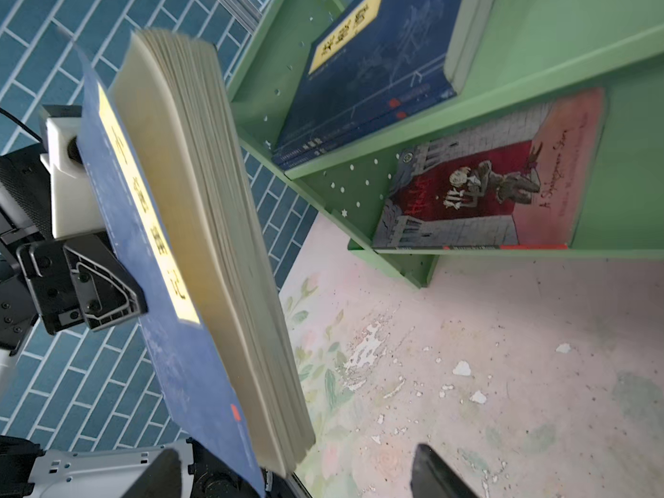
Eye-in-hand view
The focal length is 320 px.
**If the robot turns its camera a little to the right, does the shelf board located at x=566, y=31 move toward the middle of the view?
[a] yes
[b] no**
a

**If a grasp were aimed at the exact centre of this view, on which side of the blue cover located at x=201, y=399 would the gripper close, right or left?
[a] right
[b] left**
a

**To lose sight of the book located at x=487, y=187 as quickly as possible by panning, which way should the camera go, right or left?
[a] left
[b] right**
a

